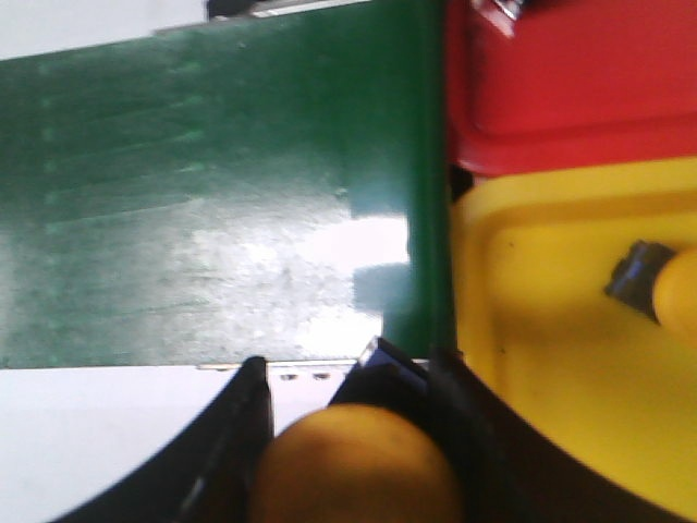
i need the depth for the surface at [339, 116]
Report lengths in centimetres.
Depth: 22.1 centimetres.
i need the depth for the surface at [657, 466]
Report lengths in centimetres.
Depth: 25.7 centimetres.
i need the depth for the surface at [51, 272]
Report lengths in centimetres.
Depth: 25.1 centimetres.
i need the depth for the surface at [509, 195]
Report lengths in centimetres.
Depth: 24.4 centimetres.
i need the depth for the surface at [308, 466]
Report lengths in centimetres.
Depth: 9.2 centimetres.
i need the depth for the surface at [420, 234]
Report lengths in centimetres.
Depth: 21.4 centimetres.
